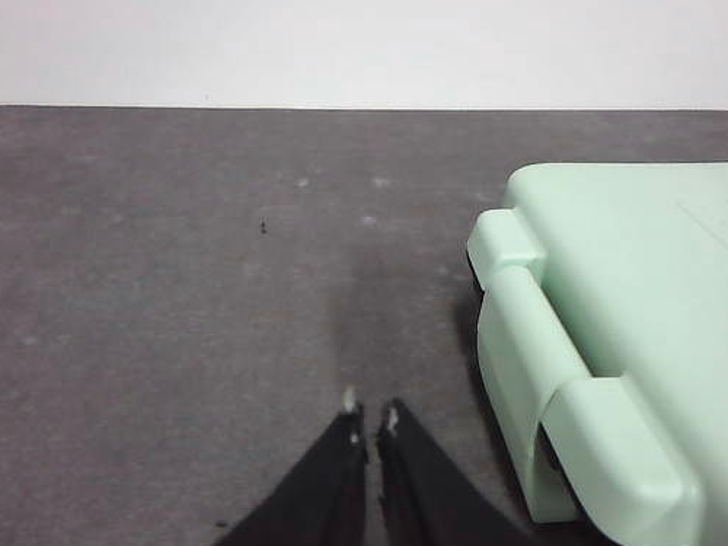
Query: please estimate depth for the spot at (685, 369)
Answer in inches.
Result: I'd estimate 8.0 inches.
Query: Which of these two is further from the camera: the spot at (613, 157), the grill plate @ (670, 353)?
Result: It's the spot at (613, 157).
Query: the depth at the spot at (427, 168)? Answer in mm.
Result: Maybe 565 millimetres.
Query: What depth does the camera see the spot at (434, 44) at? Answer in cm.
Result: About 67.8 centimetres.
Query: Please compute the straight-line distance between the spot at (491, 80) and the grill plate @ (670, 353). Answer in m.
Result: roughly 0.548 metres
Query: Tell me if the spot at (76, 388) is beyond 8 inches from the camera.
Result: Yes.
